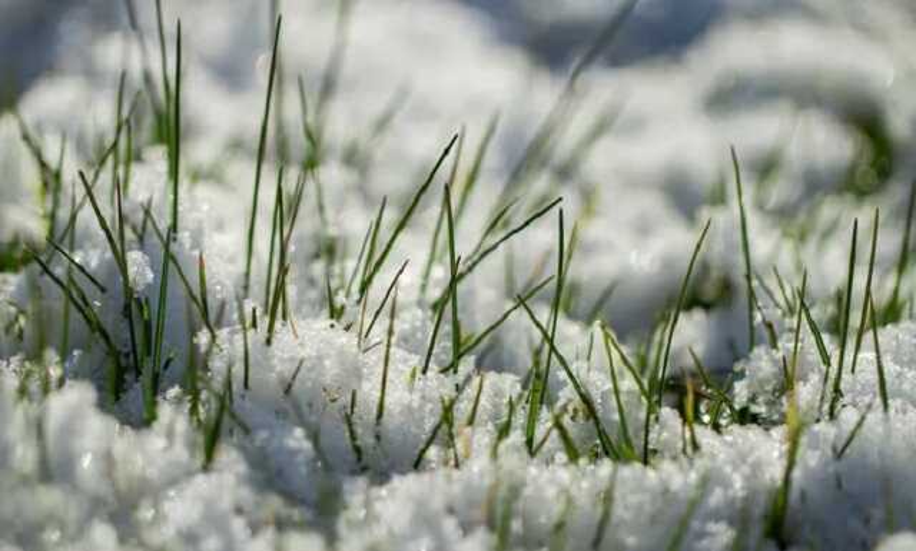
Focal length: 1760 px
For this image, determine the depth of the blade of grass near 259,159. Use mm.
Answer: 377
